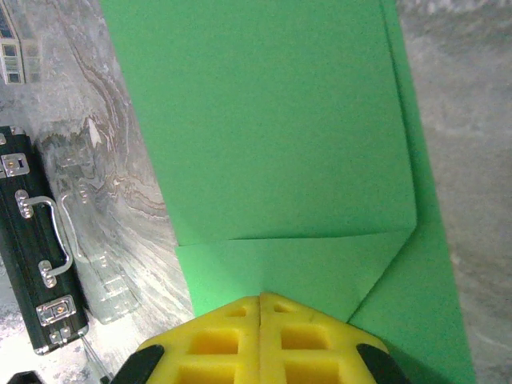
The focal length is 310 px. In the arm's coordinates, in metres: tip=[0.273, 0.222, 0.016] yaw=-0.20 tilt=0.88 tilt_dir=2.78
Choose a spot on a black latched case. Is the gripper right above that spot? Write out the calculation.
Black latched case: at (37, 255)
Where the gripper would land: (267, 306)
Gap right in the picture ≈ -0.396 m
Gap up in the picture ≈ -0.133 m (measured parallel to the ground, though from here the point appears above the landing spot)
Picture right, in the arm's axes = (cos(yaw), sin(yaw)) = (cos(-0.20), sin(-0.20)) = (0.980, -0.199)
Picture up, in the arm's axes = (-sin(yaw), cos(yaw)) = (0.199, 0.980)
Move = gap right × picture right + gap up × picture up = -0.396 × (0.980, -0.199) + (-0.133) × (0.199, 0.980) = (-0.415, -0.052) m
Goal = tip + move = (0.273, 0.222) + (-0.415, -0.052) = (-0.142, 0.170) m
Length of the move = √((-0.415)² + (-0.052)²) = 0.418 m
Lined up (within 0.02 m)? 0.418 ≥ 0.02, so no
